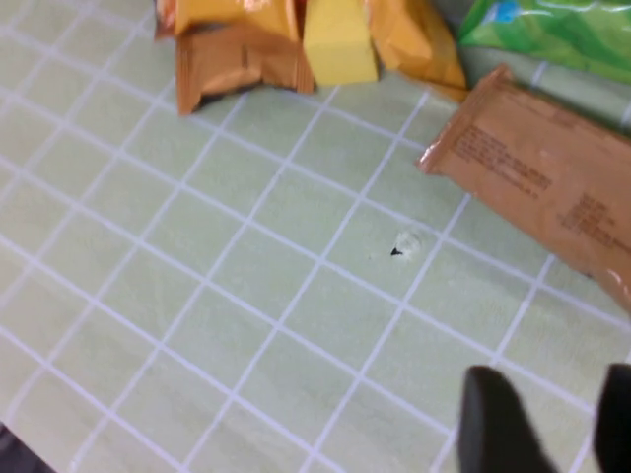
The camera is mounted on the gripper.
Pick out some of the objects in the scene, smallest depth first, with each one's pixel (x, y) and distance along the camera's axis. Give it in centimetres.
brown snack bar: [558, 176]; 25.4 cm
orange candy wrapper: [411, 37]; 27.7 cm
green snack wrapper: [595, 36]; 27.9 cm
yellow block: [337, 45]; 31.0 cm
brown snack bar: [230, 58]; 33.5 cm

